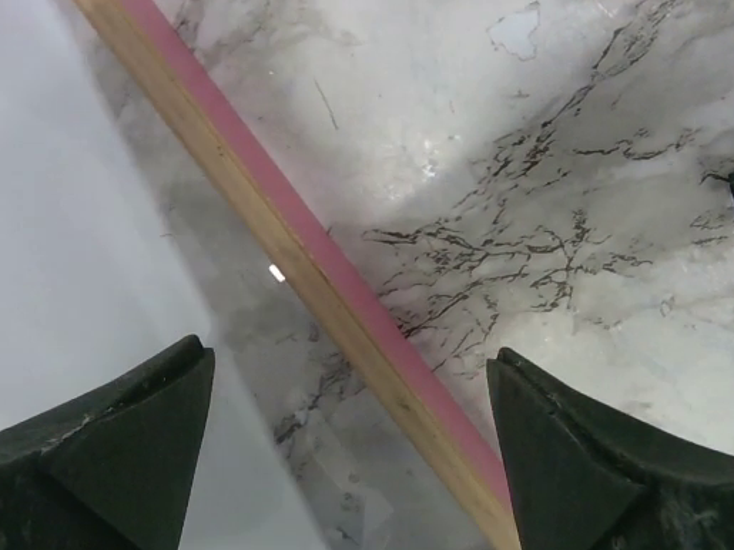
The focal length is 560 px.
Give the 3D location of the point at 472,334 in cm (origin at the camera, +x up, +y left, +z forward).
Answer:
(-2.2, -4.0, 21.2)

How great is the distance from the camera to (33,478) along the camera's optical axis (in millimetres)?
72

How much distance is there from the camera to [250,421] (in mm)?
265

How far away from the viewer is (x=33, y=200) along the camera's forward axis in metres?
0.267

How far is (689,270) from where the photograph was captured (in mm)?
178

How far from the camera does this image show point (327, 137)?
20.7 centimetres

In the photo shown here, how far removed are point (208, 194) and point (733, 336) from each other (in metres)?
0.200

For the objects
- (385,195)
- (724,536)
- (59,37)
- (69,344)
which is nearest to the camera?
(724,536)

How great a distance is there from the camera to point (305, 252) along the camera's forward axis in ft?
0.667

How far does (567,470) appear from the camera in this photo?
0.088 m

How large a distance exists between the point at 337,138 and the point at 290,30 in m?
0.041

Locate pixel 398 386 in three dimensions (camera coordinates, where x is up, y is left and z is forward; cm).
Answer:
(-4.1, -1.2, 20.6)

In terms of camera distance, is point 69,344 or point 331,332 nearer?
point 331,332

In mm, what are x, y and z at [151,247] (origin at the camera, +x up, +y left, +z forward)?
(12, 97, 251)

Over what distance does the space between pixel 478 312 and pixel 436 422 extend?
4.4 centimetres

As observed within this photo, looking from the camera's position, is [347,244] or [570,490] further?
[347,244]

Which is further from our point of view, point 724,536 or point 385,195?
point 385,195

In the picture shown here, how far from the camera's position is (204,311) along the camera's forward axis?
253 mm

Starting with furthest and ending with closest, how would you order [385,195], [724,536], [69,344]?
[69,344]
[385,195]
[724,536]

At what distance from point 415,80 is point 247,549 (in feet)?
0.827

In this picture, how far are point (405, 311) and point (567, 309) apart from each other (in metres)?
0.060

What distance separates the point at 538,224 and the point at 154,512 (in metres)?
0.144

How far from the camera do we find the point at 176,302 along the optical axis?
25.7cm
